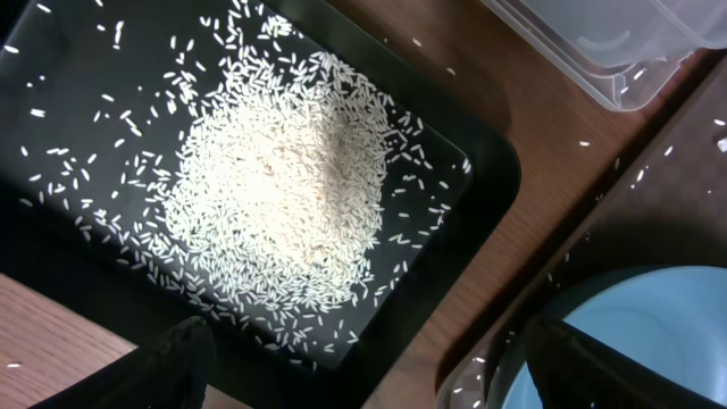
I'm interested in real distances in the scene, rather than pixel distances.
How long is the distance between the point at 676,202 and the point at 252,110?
0.883ft

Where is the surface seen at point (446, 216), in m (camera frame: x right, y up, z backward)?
(0.049, -0.007, -0.221)

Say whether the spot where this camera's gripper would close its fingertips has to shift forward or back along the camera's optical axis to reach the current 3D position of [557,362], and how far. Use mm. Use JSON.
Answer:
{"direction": "back", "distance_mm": 18}

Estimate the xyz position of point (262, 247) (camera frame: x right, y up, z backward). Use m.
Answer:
(-0.060, -0.024, -0.215)

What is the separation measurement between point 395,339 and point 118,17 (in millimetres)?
227

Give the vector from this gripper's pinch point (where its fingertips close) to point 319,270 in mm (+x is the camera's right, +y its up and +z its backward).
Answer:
(-27, -5, -125)

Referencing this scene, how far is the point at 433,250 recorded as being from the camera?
22.0 cm

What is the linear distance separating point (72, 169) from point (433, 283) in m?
0.210

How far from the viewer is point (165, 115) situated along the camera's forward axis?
0.200 metres

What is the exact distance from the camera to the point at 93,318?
17.4cm

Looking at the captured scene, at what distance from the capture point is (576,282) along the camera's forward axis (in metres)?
0.238

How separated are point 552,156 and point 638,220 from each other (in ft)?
0.242

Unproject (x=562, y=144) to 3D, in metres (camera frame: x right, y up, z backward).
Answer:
(0.120, 0.037, -0.224)

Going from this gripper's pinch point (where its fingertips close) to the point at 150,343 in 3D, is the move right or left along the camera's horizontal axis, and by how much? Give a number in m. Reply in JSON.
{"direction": "left", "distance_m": 0.044}

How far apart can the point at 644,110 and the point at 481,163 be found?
0.366ft

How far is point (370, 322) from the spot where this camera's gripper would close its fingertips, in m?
0.138

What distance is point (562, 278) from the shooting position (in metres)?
0.236

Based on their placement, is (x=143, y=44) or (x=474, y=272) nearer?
(x=143, y=44)

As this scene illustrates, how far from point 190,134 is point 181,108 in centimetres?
1.5

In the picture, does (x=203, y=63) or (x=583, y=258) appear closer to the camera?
(x=203, y=63)

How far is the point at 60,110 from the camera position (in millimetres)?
196

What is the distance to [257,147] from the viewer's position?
8.13 inches

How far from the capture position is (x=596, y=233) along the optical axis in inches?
9.19

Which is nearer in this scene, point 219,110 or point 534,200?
point 219,110

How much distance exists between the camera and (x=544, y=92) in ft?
0.717
